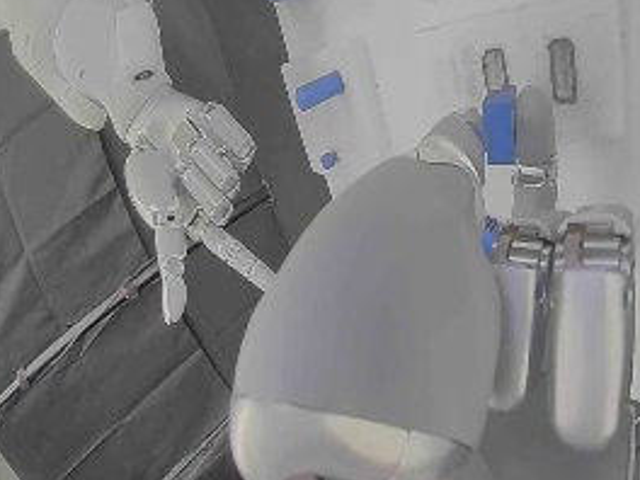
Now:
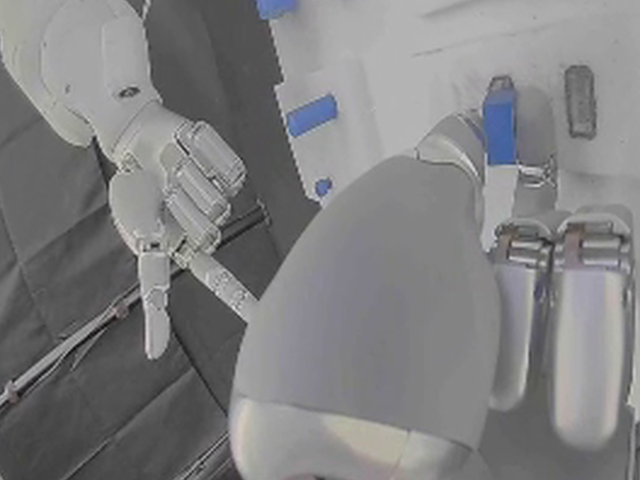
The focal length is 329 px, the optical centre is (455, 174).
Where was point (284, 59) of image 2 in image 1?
[290, 39]
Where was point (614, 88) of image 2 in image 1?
[592, 58]
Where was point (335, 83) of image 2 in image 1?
[340, 60]
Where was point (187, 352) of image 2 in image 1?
[194, 334]
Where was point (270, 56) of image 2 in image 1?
[276, 37]
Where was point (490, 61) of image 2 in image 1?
[483, 36]
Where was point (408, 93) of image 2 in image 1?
[409, 67]
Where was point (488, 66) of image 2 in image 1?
[481, 40]
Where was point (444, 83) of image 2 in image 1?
[442, 57]
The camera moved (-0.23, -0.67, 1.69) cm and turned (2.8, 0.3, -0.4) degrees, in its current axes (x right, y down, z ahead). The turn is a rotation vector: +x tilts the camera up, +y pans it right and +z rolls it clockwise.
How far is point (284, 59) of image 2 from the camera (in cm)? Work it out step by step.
In image 1: (290, 39)
Lens distortion: too large to triangulate
Depth ≈ 29.4 cm
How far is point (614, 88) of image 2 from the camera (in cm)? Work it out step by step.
In image 1: (592, 58)
Lens distortion: too large to triangulate
Depth ≈ 11.3 cm
